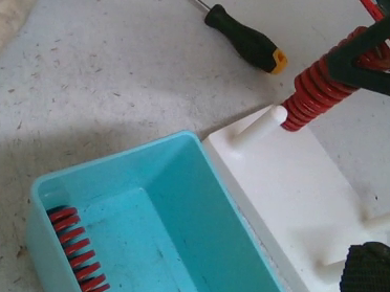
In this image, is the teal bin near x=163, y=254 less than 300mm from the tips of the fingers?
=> Yes
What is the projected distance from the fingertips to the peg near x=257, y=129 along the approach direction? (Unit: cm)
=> 21.1cm
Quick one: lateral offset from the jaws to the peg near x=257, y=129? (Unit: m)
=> Right by 0.073m
